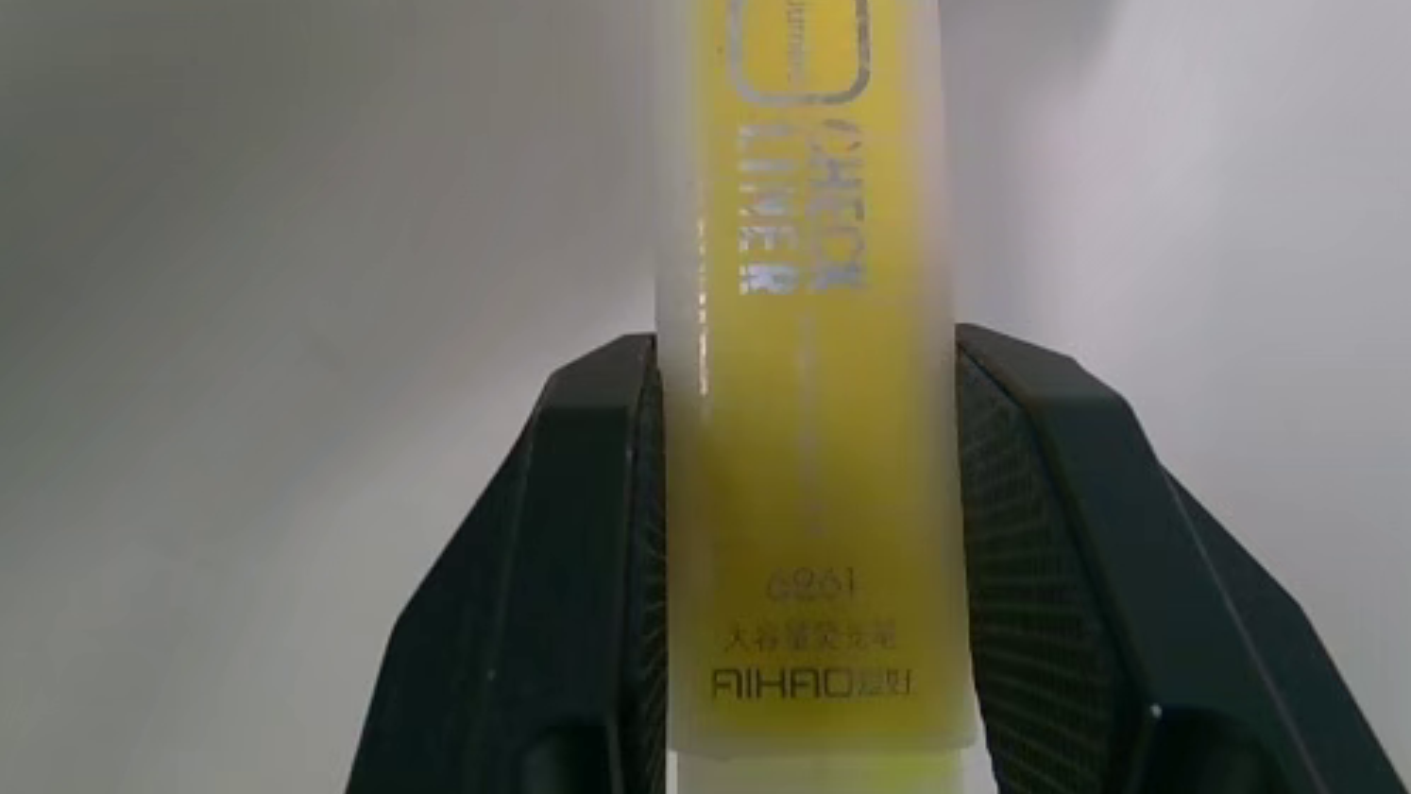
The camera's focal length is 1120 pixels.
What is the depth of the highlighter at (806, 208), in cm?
8.9
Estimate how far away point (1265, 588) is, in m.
0.064
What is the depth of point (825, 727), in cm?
8.4
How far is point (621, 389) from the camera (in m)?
0.080
